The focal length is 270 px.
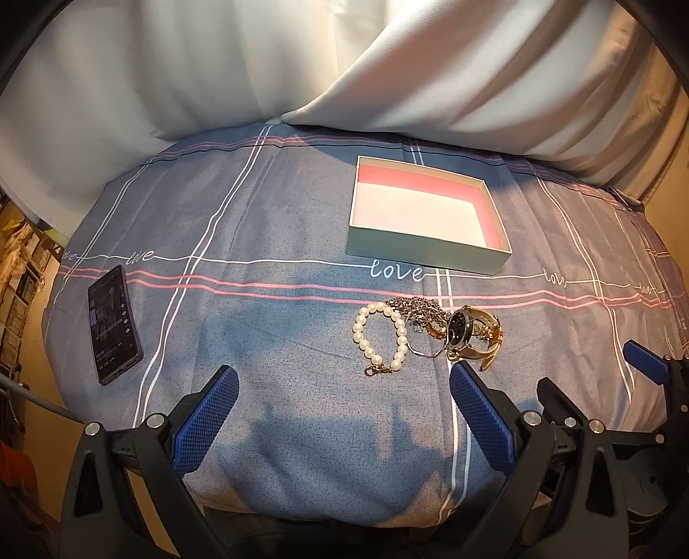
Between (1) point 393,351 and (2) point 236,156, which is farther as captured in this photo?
(2) point 236,156

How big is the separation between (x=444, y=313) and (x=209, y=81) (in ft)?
1.83

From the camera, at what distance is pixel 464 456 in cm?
18.4

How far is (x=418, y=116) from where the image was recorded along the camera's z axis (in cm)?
35.9

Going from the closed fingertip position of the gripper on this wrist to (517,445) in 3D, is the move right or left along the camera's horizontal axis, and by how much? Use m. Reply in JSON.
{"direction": "right", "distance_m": 0.054}

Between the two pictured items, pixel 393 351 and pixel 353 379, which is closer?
pixel 353 379

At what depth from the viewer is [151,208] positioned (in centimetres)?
36.0

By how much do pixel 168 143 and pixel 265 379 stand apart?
2.106 ft

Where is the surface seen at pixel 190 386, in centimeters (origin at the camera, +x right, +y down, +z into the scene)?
(-14.8, 9.4, 21.0)

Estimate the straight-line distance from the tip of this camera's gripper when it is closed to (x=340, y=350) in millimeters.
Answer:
113

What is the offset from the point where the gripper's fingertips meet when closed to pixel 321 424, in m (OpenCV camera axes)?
(-0.019, 0.079, 0.070)

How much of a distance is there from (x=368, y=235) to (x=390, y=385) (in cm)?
15.4

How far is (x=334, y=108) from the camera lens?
0.36 metres

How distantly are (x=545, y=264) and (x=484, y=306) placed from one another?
0.15 meters

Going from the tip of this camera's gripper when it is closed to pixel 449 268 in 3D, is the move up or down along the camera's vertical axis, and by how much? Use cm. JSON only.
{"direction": "up", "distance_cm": 6.0}

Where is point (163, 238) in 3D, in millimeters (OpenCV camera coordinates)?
(-270, -76, 322)

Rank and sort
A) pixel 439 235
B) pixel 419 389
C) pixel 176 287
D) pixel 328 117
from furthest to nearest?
pixel 328 117, pixel 439 235, pixel 176 287, pixel 419 389

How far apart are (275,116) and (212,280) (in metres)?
0.43

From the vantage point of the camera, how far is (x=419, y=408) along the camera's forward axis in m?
0.21

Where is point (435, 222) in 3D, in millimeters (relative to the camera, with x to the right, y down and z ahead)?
(128, -94, 351)

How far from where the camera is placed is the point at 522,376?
0.23 metres

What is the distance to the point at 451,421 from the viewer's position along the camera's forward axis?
20.3 cm

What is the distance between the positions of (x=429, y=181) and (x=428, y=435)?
1.123 ft

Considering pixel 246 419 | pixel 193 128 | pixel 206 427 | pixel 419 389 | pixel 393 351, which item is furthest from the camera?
pixel 193 128

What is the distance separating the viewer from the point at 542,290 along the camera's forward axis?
286 millimetres

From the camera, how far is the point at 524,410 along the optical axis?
0.667 feet

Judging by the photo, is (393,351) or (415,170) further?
(415,170)
